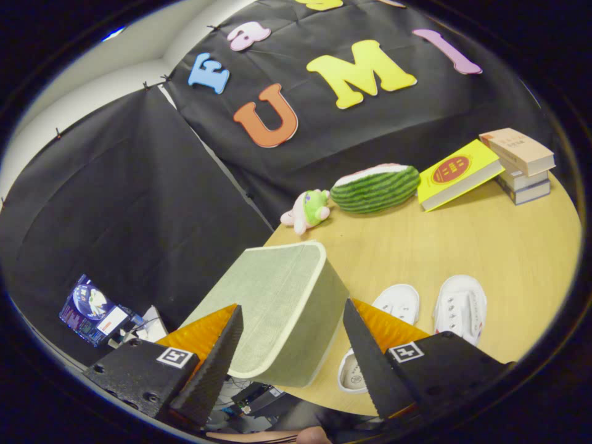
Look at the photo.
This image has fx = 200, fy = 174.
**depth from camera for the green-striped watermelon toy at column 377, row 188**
about 540 millimeters

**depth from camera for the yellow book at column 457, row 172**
about 378 millimeters

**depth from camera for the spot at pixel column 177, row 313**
about 925 millimeters

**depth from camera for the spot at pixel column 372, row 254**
about 446 millimeters

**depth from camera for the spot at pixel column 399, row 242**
about 420 millimeters

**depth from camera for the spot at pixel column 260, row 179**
about 1138 millimeters

